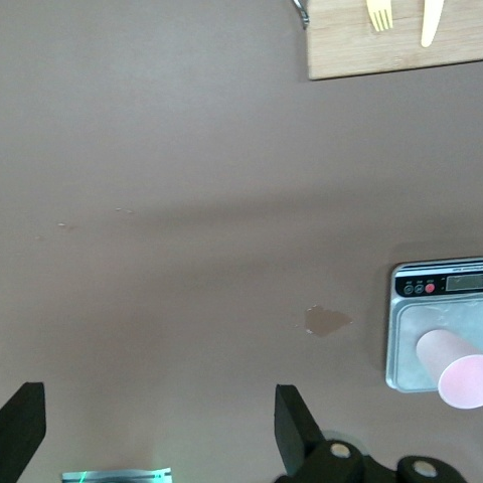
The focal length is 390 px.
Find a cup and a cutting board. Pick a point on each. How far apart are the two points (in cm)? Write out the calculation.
Cup: at (468, 376), depth ≈ 46.7 cm
Cutting board: at (345, 44), depth ≈ 46.9 cm
Difference in the image plane ≈ 42.8 cm
Depth difference = 46.9 − 46.7 = 0.2 cm
Straight-line distance = √(difference in the image plane² + depth difference²) = √(42.8² + 0.2²) = 42.8 cm
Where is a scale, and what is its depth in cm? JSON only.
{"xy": [450, 296], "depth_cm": 54.0}
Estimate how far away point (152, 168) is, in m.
0.527
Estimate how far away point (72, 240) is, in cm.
56.1
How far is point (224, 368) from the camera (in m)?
0.612
